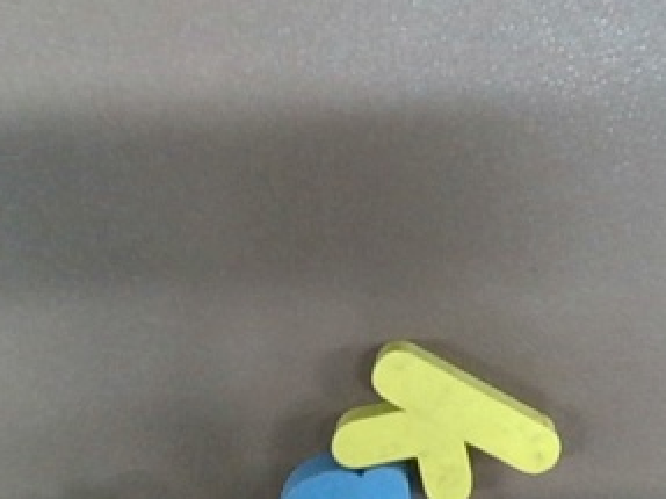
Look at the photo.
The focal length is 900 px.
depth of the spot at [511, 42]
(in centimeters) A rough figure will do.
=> 14cm
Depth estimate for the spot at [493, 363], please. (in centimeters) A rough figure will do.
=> 15cm
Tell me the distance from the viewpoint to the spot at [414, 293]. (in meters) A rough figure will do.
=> 0.15m
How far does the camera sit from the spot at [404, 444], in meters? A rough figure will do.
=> 0.14m
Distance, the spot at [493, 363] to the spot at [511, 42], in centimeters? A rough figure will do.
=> 5cm
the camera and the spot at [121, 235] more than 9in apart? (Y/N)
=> N
